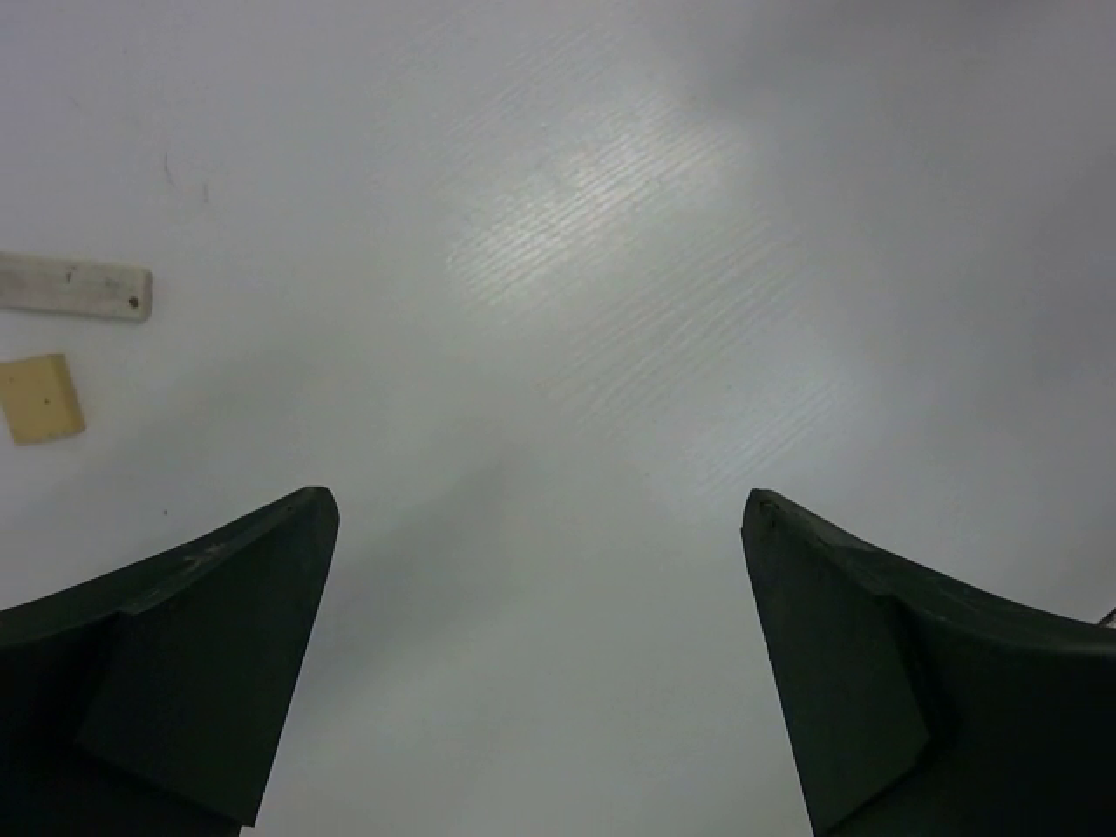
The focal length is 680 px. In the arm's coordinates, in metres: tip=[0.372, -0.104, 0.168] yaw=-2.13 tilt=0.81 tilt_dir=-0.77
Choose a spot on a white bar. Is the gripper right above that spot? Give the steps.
White bar: pixel (63, 286)
Going straight down, the gripper lands at: (471, 427)
Gap right in the picture: about -0.155 m
Gap up in the picture: about 0.060 m
Picture right, in the arm's axes = (cos(yaw), sin(yaw)) = (cos(-2.13), sin(-2.13)) = (-0.531, -0.848)
Picture up, in the arm's axes = (-sin(yaw), cos(yaw)) = (0.848, -0.531)
Move = gap right * picture right + gap up * picture up = -0.155 * (-0.531, -0.848) + 0.060 * (0.848, -0.531) = (0.133, 0.100) m
Target = tip + move = (0.372, -0.104) + (0.133, 0.100) = (0.505, -0.004) m
Length of the move = sqrt(0.133^2 + 0.100^2) = 0.166 m
Lined up (within 0.02 m)? 0.166 >= 0.02, so no
